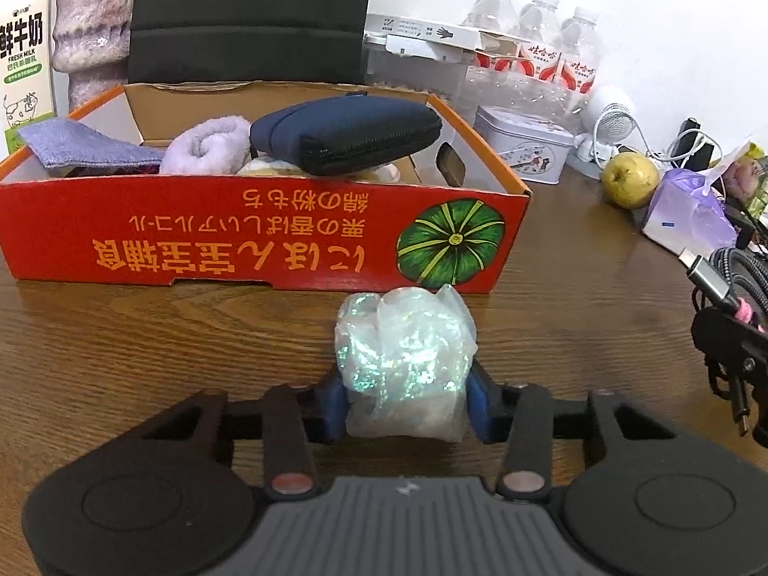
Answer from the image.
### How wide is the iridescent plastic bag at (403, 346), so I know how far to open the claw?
4.2 cm

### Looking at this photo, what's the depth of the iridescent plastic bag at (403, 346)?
12.2 cm

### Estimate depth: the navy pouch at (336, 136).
15.3 cm

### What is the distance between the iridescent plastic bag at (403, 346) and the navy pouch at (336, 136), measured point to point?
8.9 cm

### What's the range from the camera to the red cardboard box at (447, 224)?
20.0 cm

